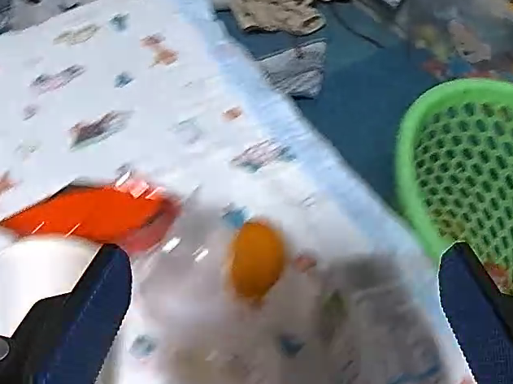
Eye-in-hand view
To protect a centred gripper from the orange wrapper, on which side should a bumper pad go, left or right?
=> Left
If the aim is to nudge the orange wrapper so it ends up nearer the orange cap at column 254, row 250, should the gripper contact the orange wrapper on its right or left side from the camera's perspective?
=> Left
